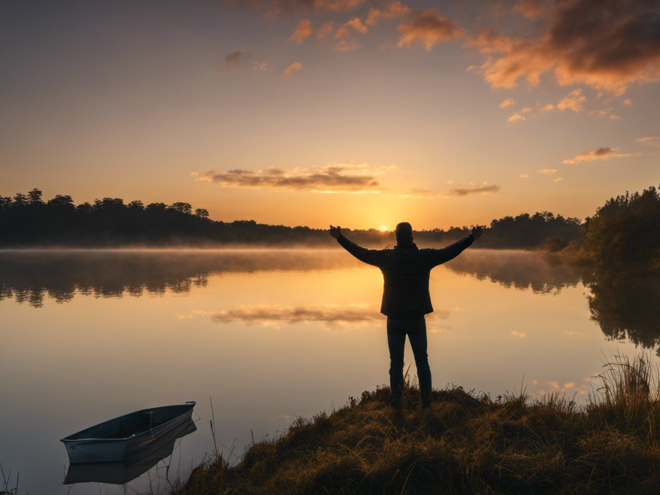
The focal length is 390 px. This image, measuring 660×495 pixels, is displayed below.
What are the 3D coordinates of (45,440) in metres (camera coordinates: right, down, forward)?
(-6.34, 4.32, 8.79)

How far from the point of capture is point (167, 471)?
658 centimetres

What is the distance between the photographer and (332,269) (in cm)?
6045

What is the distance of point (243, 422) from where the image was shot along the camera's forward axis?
29.7 ft

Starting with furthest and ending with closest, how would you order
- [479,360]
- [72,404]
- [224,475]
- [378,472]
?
[479,360], [72,404], [224,475], [378,472]

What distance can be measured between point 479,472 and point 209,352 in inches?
488

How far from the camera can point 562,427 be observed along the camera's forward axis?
5884mm

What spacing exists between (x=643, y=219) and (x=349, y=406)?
48.8 m

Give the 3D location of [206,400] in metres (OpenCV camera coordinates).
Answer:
(-3.35, 4.17, 10.61)

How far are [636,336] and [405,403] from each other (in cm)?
1381

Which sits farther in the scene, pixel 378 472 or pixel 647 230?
pixel 647 230

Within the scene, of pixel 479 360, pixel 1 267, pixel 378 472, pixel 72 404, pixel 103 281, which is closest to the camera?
pixel 378 472

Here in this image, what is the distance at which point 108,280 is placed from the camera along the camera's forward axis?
1673 inches

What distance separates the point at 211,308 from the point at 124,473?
1790 centimetres

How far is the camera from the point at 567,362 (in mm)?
12419

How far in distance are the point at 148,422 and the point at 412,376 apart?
6395mm

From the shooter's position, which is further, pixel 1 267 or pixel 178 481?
pixel 1 267

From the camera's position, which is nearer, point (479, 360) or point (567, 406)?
point (567, 406)

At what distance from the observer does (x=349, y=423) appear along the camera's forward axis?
6.82 meters

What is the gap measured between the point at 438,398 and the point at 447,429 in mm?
1323

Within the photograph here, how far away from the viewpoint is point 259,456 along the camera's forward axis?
245 inches

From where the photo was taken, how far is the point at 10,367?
1392 cm

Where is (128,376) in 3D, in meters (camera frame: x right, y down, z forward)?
(-6.64, 4.27, 12.94)
